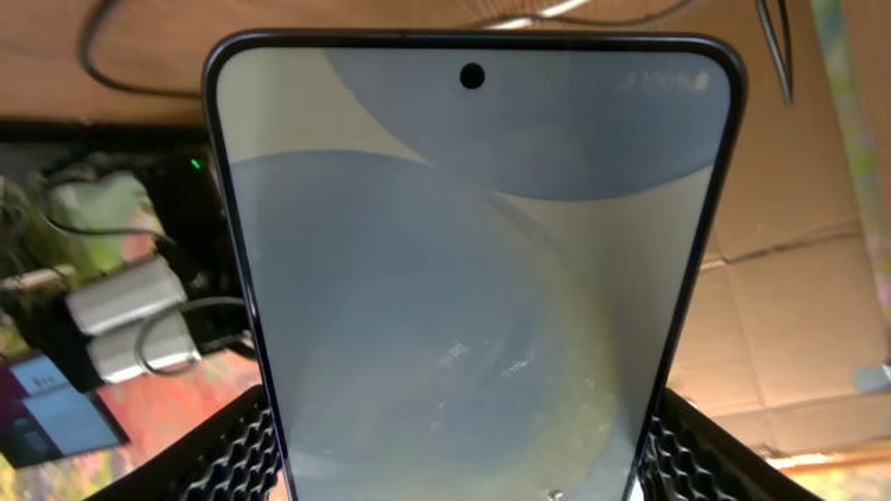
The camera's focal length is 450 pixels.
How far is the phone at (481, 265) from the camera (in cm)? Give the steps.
True span ≈ 7.5 cm
Edge pixels: (238, 265), (698, 265)
Apparent span = 698 - 238 = 460 px
Depth = focal length × true span / apparent span = 450 × 7.5 / 460 = 7.3 cm
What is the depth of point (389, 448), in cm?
9.1
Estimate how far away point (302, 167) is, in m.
0.067
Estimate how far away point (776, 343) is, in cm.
85.0
